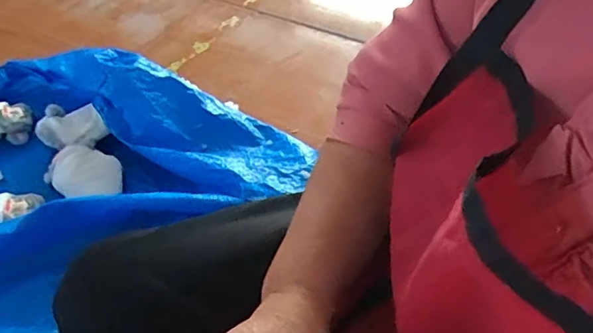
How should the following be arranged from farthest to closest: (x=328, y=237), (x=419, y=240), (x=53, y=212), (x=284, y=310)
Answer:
(x=53, y=212) > (x=328, y=237) > (x=284, y=310) > (x=419, y=240)

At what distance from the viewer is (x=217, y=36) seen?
1399mm

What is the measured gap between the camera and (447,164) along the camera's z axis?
0.883 ft

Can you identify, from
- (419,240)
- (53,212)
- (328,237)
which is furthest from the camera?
(53,212)

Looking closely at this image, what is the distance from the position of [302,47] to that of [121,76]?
19.66 inches

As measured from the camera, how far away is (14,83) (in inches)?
46.50

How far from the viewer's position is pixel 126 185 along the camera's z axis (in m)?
1.035

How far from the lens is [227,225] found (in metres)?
0.448

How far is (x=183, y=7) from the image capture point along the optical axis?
1443 millimetres

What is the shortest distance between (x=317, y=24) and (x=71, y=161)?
742mm

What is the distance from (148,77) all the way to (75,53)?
208mm

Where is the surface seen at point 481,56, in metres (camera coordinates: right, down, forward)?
(0.087, -0.052, 0.240)

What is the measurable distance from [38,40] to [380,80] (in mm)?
1317

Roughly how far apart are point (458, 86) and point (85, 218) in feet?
2.546

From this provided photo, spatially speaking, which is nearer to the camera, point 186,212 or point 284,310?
point 284,310

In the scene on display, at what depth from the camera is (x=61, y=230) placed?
2.868 ft

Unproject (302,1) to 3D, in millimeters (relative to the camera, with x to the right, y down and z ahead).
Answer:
(16, -478, 1484)

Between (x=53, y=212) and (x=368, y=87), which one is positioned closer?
(x=368, y=87)

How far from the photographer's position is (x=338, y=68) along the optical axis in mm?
1264

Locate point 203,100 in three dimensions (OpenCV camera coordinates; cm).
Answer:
(-20.0, -14.2, 109.8)

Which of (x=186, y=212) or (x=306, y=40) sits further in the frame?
(x=306, y=40)

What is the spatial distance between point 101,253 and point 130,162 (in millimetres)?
633

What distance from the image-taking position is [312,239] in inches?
14.02
